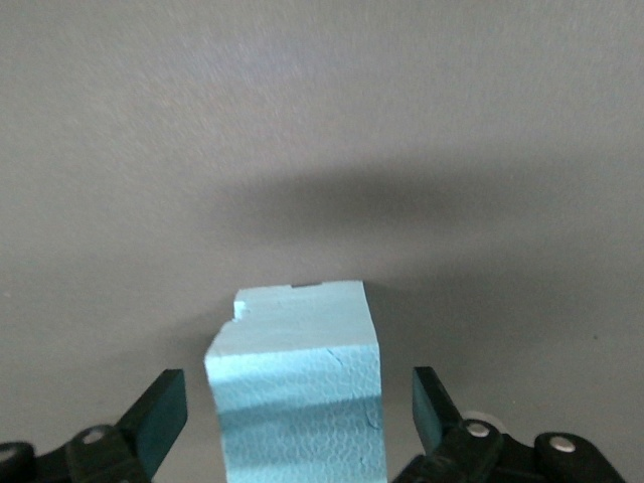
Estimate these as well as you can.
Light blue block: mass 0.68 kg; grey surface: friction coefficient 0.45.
[request] Check which of the surface at column 307, row 392 and the surface at column 503, row 171 is farther from the camera.
[reply] The surface at column 503, row 171, I'd say.
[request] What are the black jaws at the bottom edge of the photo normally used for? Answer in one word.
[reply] Gripping
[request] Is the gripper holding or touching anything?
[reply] No, its jaws are open and not touching anything.
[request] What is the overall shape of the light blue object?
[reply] Roughly a rectangular block
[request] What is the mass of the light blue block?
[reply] 0.68 kg
